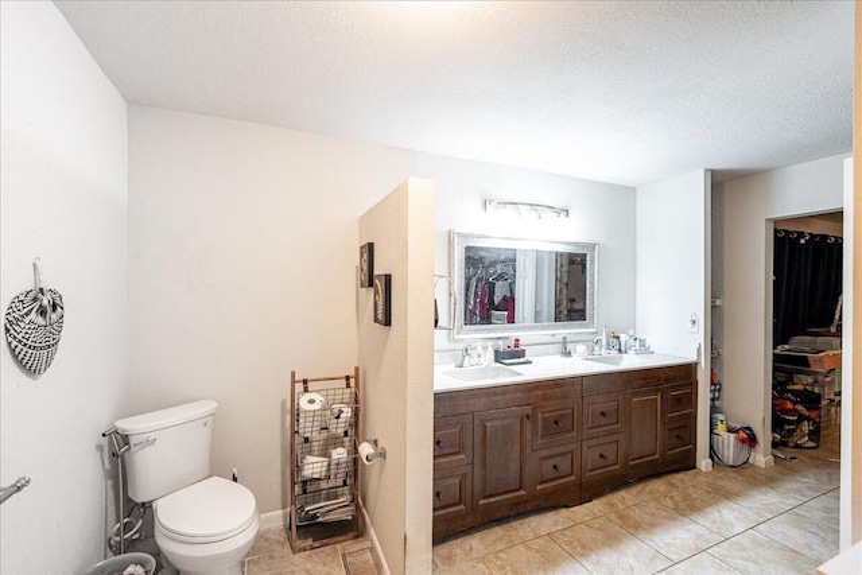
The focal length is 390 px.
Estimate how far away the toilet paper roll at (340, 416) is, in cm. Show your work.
Edge pixels: (340, 403), (340, 433)
Real span ≈ 17.6 cm
Span in the image = 433 - 403 = 30 px
Depth = focal length · real span / span in the image = 390 · 17.6 / 30 = 228.8 cm
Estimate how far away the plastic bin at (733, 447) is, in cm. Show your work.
Edge pixels: (710, 449), (752, 449)
Real span ≈ 34.7 cm
Span in the image = 752 - 710 = 42 px
Depth = focal length · real span / span in the image = 390 · 34.7 / 42 = 322.2 cm
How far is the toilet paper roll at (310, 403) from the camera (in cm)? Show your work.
Edge pixels: (298, 402), (326, 402)
Real span ≈ 15.8 cm
Span in the image = 326 - 298 = 28 px
Depth = focal length · real span / span in the image = 390 · 15.8 / 28 = 220.1 cm
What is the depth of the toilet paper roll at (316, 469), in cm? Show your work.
Edge pixels: (301, 467), (328, 467)
Real span ≈ 15.5 cm
Span in the image = 328 - 301 = 27 px
Depth = focal length · real span / span in the image = 390 · 15.5 / 27 = 223.9 cm
